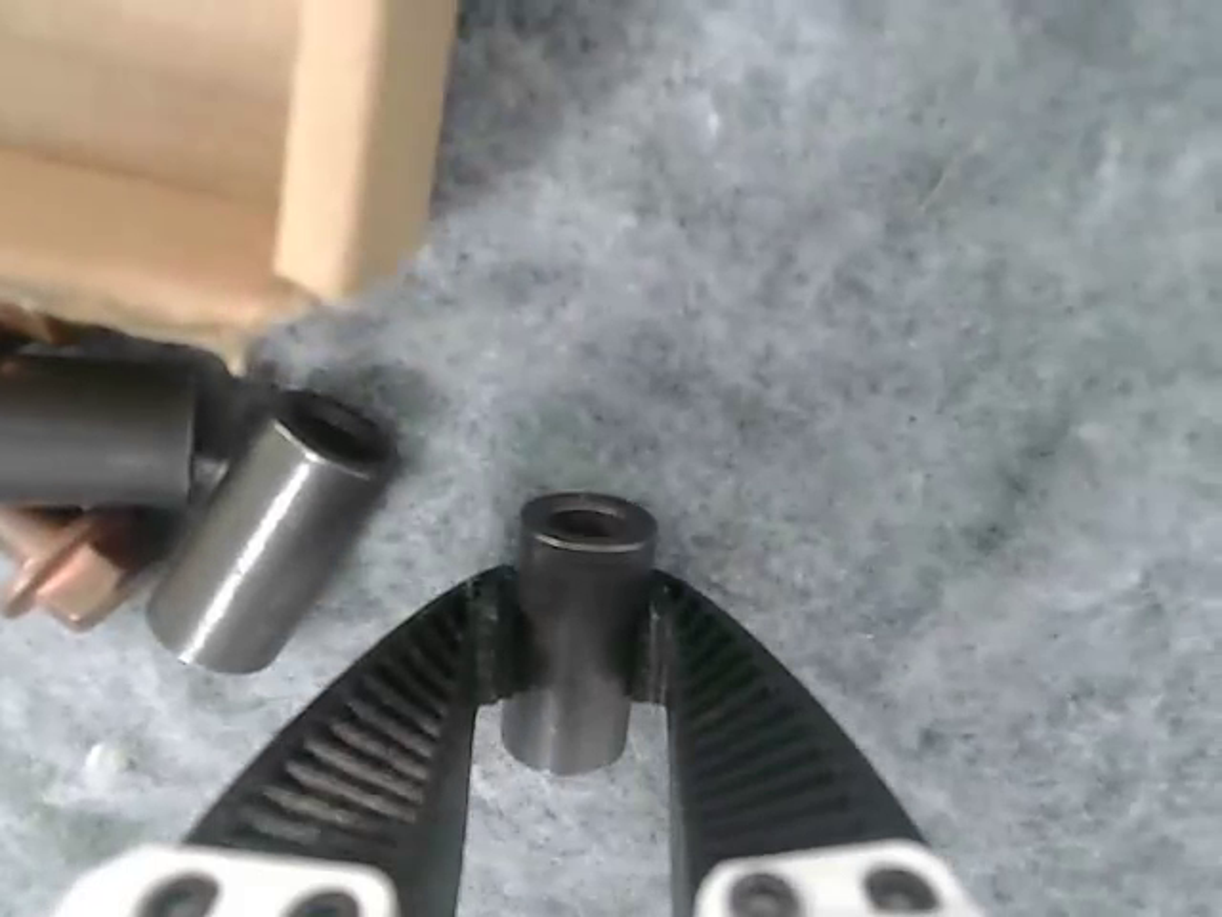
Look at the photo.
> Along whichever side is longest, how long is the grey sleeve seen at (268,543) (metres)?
about 0.037 m
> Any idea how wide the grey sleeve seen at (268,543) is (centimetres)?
about 1.7 cm
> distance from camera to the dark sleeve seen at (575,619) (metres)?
about 0.109 m
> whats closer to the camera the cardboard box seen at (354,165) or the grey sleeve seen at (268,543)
the cardboard box
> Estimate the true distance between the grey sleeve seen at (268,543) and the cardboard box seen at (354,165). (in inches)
about 2.2 in
